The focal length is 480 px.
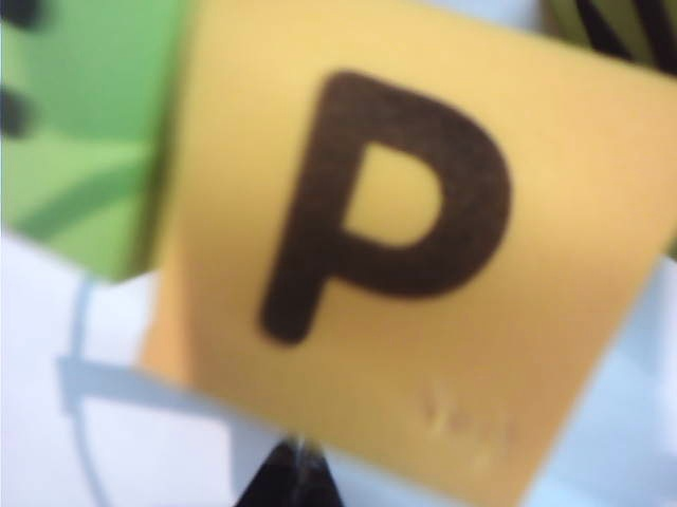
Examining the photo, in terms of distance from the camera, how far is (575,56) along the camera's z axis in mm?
42

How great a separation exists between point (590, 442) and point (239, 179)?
9.3 centimetres

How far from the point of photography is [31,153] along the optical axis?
55 millimetres

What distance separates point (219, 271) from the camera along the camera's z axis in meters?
0.054

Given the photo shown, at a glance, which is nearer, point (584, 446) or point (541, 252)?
point (541, 252)

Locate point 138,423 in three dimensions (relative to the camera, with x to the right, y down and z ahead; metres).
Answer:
(-0.054, 0.045, 0.127)

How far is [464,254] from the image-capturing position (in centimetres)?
4.7

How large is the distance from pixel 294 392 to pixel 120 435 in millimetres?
98

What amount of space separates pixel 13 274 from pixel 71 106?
3.70 inches

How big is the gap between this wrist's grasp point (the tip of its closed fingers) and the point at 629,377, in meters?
0.067

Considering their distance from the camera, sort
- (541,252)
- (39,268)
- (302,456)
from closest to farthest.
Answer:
1. (541,252)
2. (302,456)
3. (39,268)

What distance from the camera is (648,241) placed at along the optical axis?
0.043 meters

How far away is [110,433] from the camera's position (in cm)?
13.0

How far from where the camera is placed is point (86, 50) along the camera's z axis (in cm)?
5.0

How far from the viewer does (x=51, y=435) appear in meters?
0.136

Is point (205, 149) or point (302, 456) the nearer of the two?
point (205, 149)

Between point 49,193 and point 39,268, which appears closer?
point 49,193

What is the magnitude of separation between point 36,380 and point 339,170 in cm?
12.6

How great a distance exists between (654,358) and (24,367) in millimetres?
153

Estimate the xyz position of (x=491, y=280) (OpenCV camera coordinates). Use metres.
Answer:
(0.014, 0.003, 0.047)

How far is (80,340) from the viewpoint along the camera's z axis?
12.5 centimetres

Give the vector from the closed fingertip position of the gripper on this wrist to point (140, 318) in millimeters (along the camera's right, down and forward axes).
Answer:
(-41, -21, 23)

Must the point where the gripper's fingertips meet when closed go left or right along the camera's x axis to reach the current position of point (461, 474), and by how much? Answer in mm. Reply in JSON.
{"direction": "right", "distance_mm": 22}

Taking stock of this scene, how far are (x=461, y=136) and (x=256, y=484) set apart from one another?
6.5 centimetres

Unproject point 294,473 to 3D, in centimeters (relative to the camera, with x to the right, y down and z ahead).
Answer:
(-0.8, 3.8, 8.2)

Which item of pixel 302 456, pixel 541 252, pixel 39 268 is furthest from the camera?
pixel 39 268

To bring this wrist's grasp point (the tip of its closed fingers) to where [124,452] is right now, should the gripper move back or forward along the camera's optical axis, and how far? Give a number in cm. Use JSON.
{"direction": "forward", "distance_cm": 3.5}
